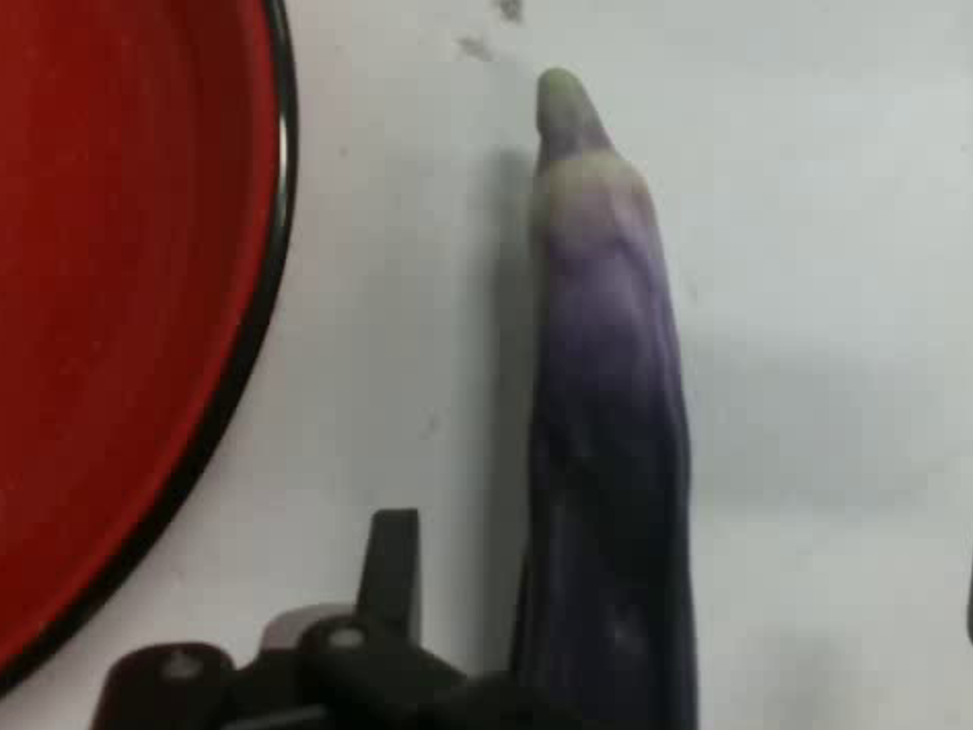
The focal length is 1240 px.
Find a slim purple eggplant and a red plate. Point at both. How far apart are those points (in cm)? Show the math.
Slim purple eggplant: pixel (603, 622), depth: about 20.7 cm
Red plate: pixel (60, 114), depth: about 24.9 cm
Offset in the image plane: about 13.8 cm
Depth offset = 24.9 - 20.7 = 4.2 cm
Total distance = sqrt(offset in the image plane^2 + depth offset^2) = sqrt(13.8^2 + 4.2^2) = 14.4 cm
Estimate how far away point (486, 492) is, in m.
0.239
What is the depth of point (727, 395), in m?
0.240
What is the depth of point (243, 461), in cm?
24.2
